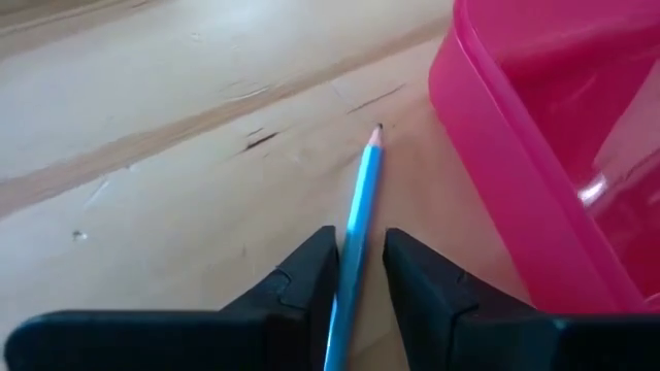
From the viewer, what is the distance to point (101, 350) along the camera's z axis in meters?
0.036

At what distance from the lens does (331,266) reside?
100 mm

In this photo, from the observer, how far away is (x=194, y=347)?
0.116ft

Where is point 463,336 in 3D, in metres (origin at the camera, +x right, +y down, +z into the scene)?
(0.022, 0.025, 0.057)

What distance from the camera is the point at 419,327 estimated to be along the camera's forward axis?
0.077m

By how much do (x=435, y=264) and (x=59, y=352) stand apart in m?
0.069

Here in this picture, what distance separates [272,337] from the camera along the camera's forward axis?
0.039m

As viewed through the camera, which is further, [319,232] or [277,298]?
[319,232]

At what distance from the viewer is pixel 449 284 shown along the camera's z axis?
0.069 metres

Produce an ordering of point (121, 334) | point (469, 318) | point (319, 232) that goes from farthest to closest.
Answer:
point (319, 232)
point (469, 318)
point (121, 334)

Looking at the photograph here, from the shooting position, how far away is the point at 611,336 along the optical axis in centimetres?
3.5

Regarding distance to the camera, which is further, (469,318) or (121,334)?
(469,318)

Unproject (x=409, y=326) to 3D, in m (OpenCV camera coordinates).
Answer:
(0.019, 0.035, 0.084)

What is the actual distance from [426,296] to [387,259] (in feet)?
0.105

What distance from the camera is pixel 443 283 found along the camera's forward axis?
69 mm

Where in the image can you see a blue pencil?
(363, 196)
